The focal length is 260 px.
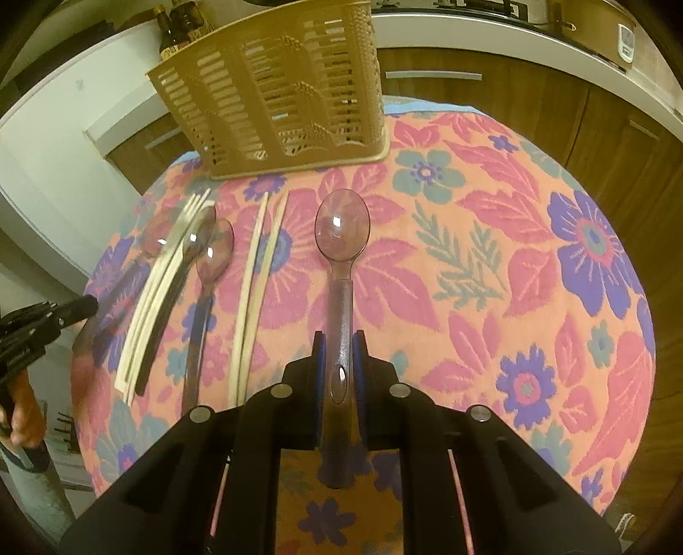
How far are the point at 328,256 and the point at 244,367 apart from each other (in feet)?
0.279

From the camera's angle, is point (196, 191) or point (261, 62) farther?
point (196, 191)

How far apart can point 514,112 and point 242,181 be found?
1.407ft

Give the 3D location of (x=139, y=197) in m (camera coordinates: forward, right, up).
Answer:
(0.516, -0.530, 0.213)

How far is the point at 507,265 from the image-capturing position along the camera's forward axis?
0.142 metres

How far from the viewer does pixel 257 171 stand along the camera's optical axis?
22.6 centimetres

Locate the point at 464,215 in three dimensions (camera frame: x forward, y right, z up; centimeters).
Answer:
(16.5, 8.7, 4.4)

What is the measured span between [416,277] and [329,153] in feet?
0.425

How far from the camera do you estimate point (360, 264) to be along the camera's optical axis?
0.534 feet

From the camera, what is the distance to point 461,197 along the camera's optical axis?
0.173 metres

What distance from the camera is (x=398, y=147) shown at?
0.695ft

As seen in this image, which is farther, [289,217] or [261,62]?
[289,217]

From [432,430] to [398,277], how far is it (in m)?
0.103

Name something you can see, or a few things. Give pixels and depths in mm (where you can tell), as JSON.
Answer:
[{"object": "rack", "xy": [273, 90], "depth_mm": 150}, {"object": "clear spoon", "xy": [342, 233]}]

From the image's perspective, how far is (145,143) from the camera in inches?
15.01

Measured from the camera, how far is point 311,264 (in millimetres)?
170

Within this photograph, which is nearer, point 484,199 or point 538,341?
point 538,341

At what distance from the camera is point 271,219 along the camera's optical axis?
19.8 cm
